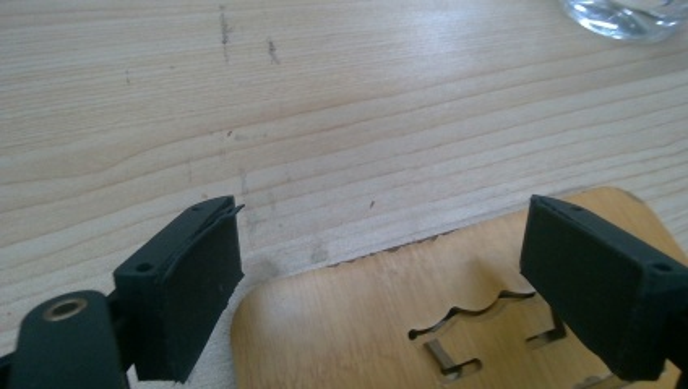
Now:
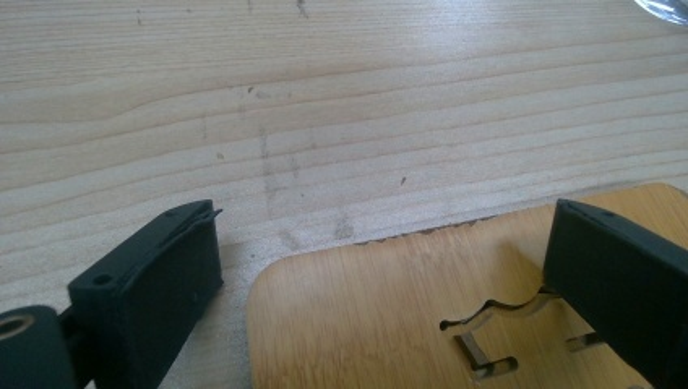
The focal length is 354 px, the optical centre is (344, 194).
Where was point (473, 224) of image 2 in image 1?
[435, 239]
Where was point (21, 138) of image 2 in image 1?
[26, 195]
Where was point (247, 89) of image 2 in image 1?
[226, 134]
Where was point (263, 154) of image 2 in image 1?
[243, 191]
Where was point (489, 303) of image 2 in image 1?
[453, 311]
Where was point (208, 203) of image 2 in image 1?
on the gripper
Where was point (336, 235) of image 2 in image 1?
[312, 260]
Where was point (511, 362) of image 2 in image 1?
[477, 363]
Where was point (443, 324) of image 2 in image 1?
[412, 333]
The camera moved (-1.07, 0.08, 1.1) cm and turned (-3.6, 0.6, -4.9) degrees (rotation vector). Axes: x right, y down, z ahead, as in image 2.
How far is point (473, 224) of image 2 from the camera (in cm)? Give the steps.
Same point in image 1: (435, 239)
Lens distortion: small
Without the rotation = (435, 239) rotated by (3.6, -0.6, 4.9) degrees = (427, 224)
Disparity in x = 427 - 473 = -46 px
Pixels from centre = 427 - 344 = 83 px
Depth = (focal length * move right - pixels from centre * move ahead) / disparity = (354 * (-1.07) - 83 * 1.1) / (-46) = (-378.78 - 91.3) / (-46) = -470.08 / (-46) = 10.2 cm
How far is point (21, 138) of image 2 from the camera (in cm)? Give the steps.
Same point in image 1: (26, 195)
Lens distortion: small
Without the rotation = (26, 195) rotated by (3.6, -0.6, 4.9) degrees = (20, 145)
Disparity in y = 145 - 138 = 7 px, too small to triangulate
Depth ≈ 11.1 cm
